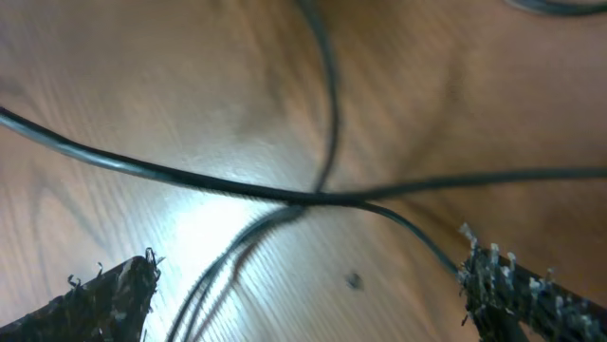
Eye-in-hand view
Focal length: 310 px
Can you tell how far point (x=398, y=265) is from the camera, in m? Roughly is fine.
roughly 0.19 m
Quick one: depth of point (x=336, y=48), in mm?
roughly 208 mm
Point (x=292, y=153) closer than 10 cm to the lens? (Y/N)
N
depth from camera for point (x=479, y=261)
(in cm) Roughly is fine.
roughly 9 cm
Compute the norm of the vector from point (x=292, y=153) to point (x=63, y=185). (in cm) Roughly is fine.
roughly 21 cm
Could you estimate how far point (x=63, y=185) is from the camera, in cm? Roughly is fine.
roughly 26 cm
